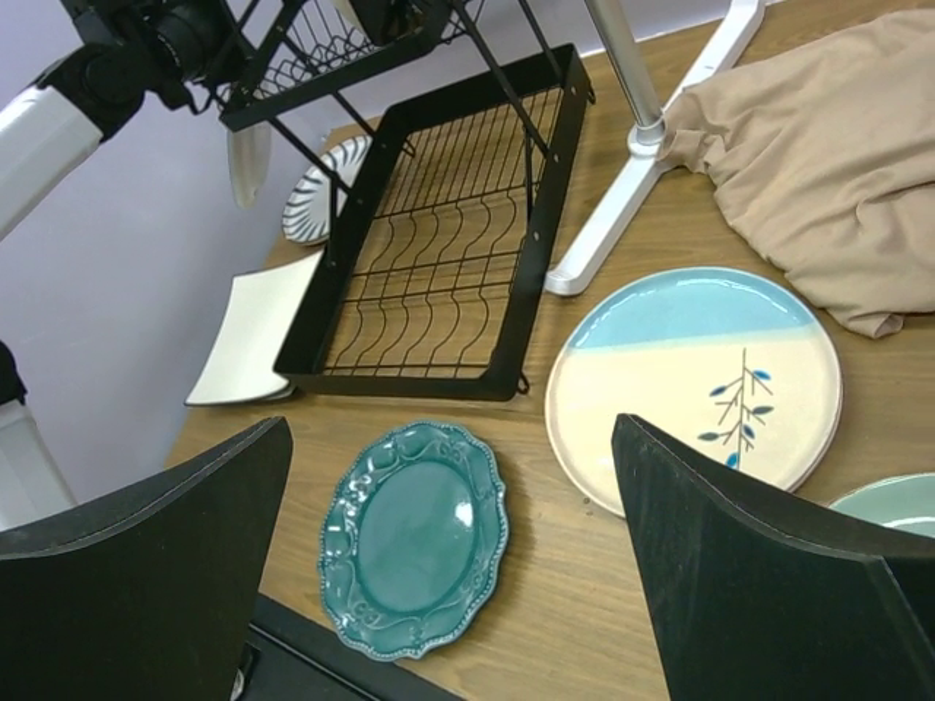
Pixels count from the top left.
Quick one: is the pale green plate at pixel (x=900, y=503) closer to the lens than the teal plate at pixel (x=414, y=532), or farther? closer
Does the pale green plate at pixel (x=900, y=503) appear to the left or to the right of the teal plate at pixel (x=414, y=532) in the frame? right
